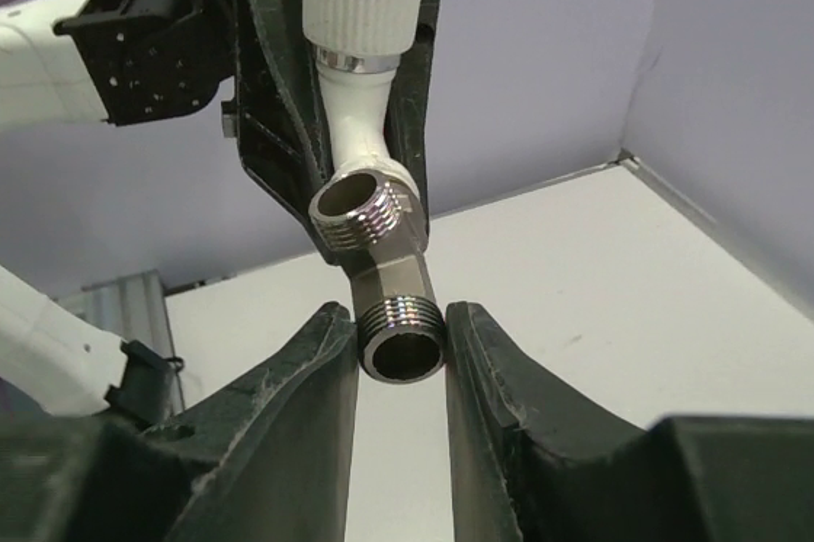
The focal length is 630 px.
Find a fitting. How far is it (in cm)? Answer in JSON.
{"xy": [368, 215], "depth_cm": 14.9}
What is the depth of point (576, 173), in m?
1.009
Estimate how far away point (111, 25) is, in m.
0.298
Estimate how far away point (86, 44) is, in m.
0.303
